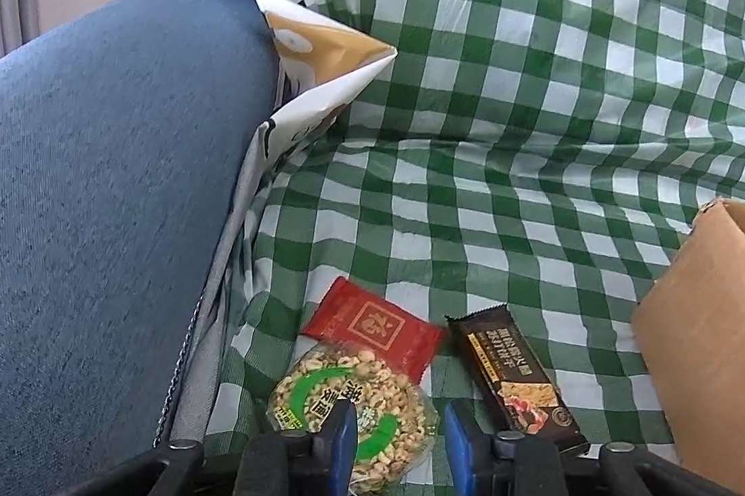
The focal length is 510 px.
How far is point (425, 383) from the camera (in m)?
0.31
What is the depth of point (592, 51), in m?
0.44
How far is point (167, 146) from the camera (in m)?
0.22
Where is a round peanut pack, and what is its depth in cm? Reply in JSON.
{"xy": [401, 408], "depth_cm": 26.0}
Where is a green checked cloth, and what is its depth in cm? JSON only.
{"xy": [552, 75], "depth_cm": 44.1}
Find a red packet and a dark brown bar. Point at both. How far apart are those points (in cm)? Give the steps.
Red packet: at (373, 330), depth ~ 31.3 cm
Dark brown bar: at (514, 381), depth ~ 30.0 cm
Offset across the image ~ 9.2 cm
Depth offset = 31.3 - 30.0 = 1.3 cm
Distance = sqrt(offset across the image**2 + depth offset**2) = sqrt(9.2**2 + 1.3**2) = 9.3 cm
